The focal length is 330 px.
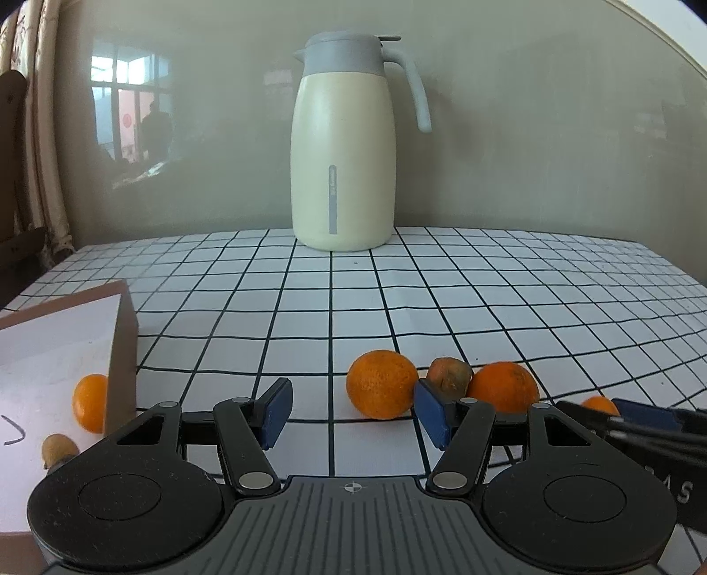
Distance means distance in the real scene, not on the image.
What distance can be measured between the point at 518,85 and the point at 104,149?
28.32 inches

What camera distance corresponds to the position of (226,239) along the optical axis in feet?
1.451

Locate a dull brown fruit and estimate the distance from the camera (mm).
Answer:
(449, 375), 168 mm

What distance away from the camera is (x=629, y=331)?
0.244m

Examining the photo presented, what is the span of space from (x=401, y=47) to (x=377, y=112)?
0.182 meters

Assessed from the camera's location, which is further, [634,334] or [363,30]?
[363,30]

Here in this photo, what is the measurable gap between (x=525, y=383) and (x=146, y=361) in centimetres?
25.1

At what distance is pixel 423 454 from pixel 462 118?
48.2 centimetres

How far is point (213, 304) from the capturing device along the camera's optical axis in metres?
0.284

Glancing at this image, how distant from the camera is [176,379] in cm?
19.7

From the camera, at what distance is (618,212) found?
50.8 centimetres

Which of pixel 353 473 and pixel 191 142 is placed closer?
pixel 353 473

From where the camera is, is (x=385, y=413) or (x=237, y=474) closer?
(x=237, y=474)

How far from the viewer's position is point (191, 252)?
1.312 feet

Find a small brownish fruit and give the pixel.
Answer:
(57, 447)

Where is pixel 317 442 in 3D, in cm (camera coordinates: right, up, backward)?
(-1.9, -7.2, -16.3)

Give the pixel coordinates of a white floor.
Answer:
(57, 350)

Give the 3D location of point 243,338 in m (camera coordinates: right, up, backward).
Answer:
(-0.084, -0.025, -0.241)

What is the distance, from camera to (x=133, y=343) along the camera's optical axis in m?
0.208

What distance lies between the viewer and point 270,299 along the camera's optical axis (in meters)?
0.295
